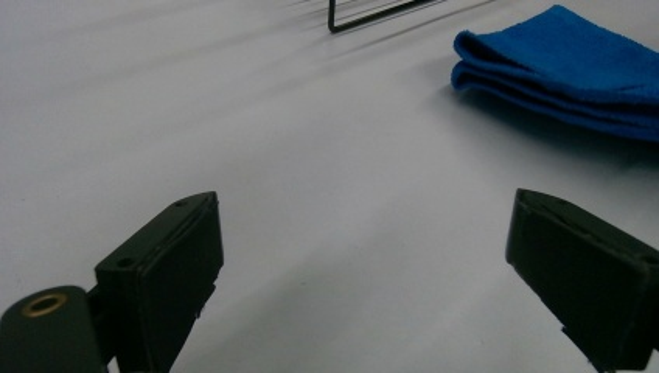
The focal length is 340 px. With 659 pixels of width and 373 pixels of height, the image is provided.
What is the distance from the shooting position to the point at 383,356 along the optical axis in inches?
4.87

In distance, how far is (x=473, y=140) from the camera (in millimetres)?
193

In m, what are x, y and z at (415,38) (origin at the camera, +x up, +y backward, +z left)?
(0.112, -0.253, -0.065)

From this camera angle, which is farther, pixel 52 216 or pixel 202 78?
pixel 202 78

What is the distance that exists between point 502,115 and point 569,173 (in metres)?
0.050

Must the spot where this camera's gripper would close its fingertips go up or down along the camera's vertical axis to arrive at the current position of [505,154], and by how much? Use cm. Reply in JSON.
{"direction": "up", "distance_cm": 2.5}

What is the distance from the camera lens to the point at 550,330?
133mm

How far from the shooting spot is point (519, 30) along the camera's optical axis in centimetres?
23.5

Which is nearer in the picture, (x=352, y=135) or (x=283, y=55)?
(x=352, y=135)

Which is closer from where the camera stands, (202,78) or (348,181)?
(348,181)

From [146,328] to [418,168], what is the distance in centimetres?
14.6

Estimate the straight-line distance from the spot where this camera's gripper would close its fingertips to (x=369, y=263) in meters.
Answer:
0.041

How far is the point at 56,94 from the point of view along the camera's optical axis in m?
0.192

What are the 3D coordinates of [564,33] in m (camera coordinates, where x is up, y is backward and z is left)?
(0.109, -0.237, -0.166)

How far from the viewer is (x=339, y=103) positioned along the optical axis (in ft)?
0.669

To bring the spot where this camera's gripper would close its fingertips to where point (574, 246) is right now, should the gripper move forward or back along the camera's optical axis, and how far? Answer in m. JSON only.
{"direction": "back", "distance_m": 0.042}

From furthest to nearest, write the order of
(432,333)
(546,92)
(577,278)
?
(546,92)
(432,333)
(577,278)

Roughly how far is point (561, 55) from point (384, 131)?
140 millimetres

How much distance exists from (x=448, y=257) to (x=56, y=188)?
0.182 meters

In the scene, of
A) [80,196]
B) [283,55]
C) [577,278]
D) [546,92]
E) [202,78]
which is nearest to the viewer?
[577,278]

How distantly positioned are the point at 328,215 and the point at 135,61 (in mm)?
165

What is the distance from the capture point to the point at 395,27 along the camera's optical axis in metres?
0.260

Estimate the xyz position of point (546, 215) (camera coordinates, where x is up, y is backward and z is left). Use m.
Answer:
(-0.007, -0.078, -0.050)

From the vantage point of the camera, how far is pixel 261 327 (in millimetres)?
127

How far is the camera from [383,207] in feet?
0.532

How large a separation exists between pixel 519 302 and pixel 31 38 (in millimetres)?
322

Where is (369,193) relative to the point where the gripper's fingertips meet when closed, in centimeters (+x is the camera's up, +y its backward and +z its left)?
(0.4, -5.3, -1.0)
